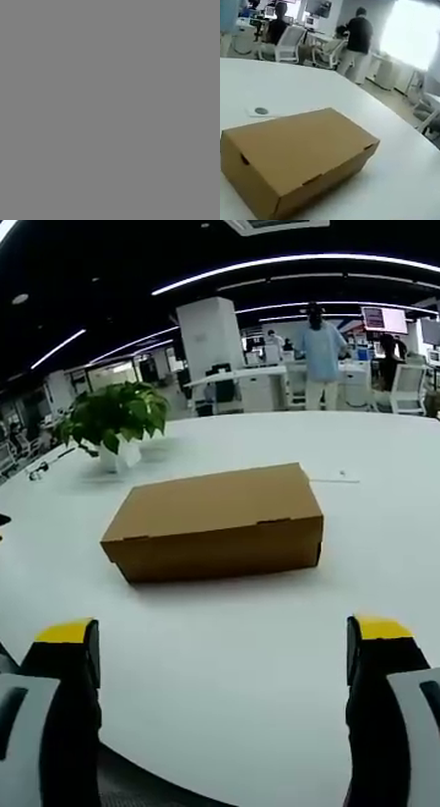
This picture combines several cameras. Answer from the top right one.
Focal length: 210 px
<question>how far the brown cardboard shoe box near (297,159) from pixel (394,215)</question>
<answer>25.7 centimetres</answer>
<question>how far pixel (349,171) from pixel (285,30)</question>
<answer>229.6 centimetres</answer>
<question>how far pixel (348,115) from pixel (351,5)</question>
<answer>537.1 centimetres</answer>
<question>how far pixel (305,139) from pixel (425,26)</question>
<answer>485.9 centimetres</answer>
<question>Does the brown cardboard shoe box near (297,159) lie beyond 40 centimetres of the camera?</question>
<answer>no</answer>
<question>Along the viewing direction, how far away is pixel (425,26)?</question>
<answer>417.8 centimetres</answer>
